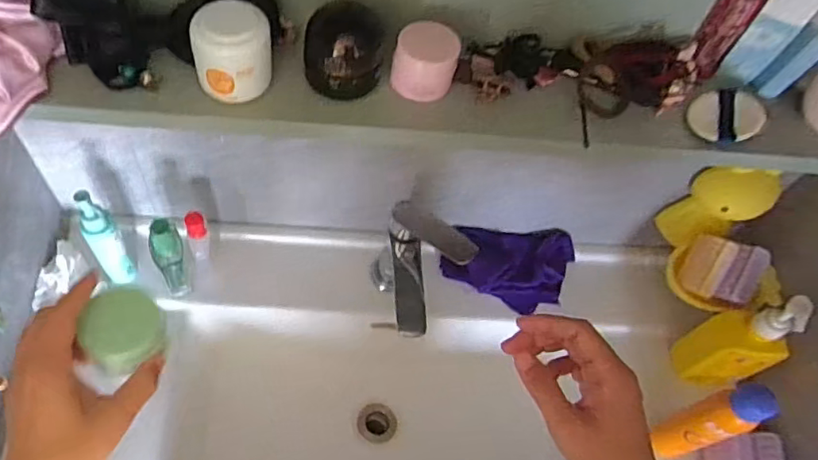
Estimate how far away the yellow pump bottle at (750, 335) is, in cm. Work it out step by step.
Edge pixels: (670, 358), (807, 326)
Actual size: about 16.7 cm
Size in the image = sqrt((807 - 670)^2 + (358 - 326)^2) = 141 px
Focal length: about 560 px
Depth = focal length * actual size / size in the image = 560 * 16.7 / 141 = 66.3 cm
